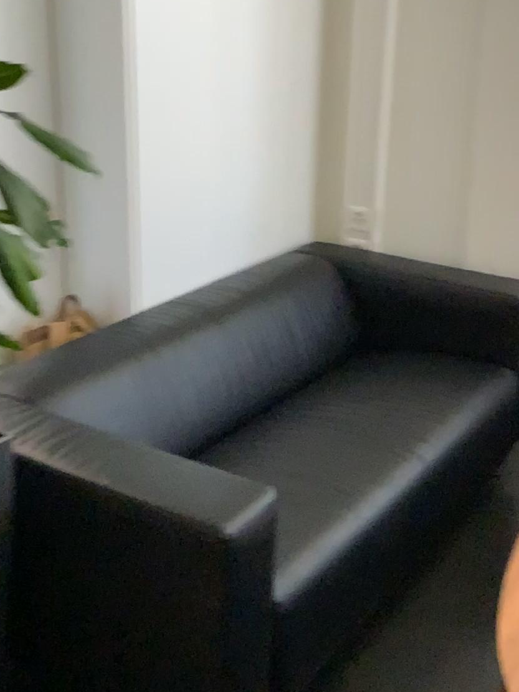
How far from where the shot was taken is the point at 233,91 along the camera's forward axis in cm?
307

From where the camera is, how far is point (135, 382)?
2.50m

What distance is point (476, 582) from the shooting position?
8.97ft

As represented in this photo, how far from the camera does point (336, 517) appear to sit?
7.36 feet

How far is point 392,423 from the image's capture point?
8.85ft

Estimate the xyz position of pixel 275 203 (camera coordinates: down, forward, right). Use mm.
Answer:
(-493, 3458, 56)

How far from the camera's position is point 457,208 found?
333cm

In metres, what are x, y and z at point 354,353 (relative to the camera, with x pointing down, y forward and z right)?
(0.03, 3.30, 0.32)

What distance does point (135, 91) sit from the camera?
8.44 ft

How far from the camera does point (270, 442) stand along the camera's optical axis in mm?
2587

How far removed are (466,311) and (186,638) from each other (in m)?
1.63

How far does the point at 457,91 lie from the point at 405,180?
35 centimetres

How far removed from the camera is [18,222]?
178cm

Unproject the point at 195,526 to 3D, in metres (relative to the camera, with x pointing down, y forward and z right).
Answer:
(0.32, 1.80, -0.11)
